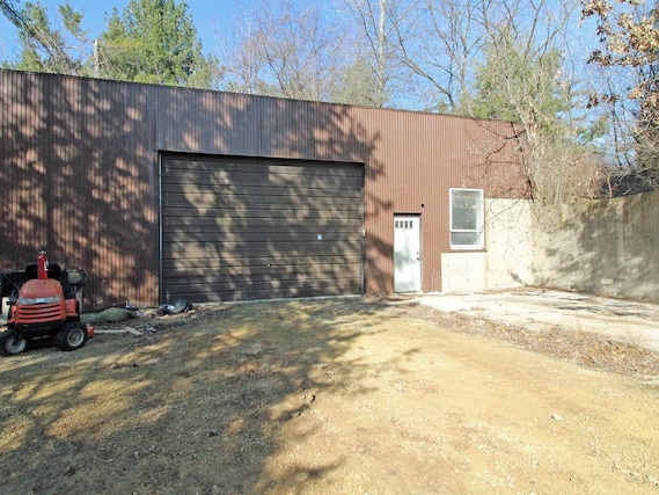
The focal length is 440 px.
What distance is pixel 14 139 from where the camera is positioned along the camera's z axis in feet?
26.9

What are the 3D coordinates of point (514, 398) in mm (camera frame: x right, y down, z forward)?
(1580, 1285, 3778)

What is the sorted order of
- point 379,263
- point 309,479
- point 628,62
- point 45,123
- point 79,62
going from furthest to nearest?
point 79,62
point 379,263
point 45,123
point 628,62
point 309,479

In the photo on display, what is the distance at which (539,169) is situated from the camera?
12.6m

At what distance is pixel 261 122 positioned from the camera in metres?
9.91

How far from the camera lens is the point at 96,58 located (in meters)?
18.4

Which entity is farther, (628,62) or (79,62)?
(79,62)

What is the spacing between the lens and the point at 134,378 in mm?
4205

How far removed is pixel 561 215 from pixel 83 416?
1245 cm

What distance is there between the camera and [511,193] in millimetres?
12644

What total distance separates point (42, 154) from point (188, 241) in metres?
3.23

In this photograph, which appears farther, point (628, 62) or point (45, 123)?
point (45, 123)

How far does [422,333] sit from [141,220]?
20.1ft

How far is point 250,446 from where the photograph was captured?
2.82 metres

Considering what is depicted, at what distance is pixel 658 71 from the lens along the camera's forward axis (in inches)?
285

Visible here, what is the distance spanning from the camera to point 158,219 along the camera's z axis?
9.11 m

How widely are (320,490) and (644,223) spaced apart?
34.8 feet

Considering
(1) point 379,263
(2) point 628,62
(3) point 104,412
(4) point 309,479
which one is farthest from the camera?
(1) point 379,263

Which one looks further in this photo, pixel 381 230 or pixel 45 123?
pixel 381 230

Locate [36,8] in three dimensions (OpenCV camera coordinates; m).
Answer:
(-11.58, -9.43, 16.88)

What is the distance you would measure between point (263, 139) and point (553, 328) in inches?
272

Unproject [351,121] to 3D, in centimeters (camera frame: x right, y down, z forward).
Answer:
(54, -313, 1083)

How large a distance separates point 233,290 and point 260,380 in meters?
5.77
